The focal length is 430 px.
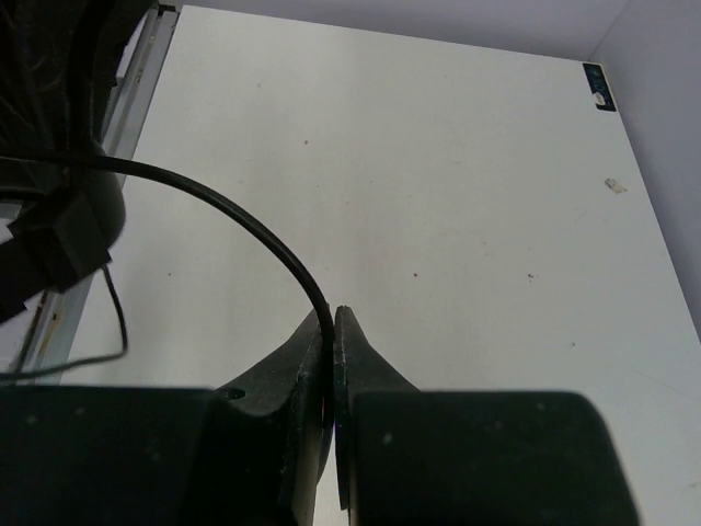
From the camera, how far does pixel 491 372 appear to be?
1.505ft

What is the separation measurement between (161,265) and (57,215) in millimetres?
342

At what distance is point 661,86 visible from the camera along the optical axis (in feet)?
2.010

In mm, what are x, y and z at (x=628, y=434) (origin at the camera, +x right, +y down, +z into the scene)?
(293, 174, 448)

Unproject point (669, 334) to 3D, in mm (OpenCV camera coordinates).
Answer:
(383, 78, 509)

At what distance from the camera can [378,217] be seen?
529 mm

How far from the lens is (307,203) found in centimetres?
52.5

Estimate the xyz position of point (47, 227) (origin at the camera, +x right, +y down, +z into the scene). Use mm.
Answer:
(-97, -13, 135)

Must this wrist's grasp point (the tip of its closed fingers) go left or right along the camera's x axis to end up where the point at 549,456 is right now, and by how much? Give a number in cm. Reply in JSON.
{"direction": "right", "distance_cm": 2.1}

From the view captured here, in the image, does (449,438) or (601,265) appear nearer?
(449,438)

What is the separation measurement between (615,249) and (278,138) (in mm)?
465

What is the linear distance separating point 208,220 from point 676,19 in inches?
27.14

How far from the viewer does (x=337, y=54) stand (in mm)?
654

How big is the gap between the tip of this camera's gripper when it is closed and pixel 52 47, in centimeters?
14.8

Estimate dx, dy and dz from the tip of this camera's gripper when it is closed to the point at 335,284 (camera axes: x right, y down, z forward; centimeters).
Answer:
(-1.1, 0.0, 33.2)

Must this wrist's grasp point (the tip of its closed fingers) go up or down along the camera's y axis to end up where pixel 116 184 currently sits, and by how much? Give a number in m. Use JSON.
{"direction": "up", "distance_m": 0.052}

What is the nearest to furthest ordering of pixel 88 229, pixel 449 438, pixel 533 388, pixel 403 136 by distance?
pixel 449 438, pixel 88 229, pixel 533 388, pixel 403 136

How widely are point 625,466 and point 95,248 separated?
509 millimetres

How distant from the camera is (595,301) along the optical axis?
20.33 inches

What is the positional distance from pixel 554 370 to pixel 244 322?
34.0 centimetres

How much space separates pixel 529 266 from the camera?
527 mm

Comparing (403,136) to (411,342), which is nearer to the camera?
(411,342)

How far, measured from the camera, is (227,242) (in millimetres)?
486

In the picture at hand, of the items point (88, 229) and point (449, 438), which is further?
point (88, 229)

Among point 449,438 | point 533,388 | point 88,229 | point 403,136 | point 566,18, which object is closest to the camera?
point 449,438

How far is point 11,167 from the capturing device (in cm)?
22.0

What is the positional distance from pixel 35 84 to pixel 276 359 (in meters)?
0.160
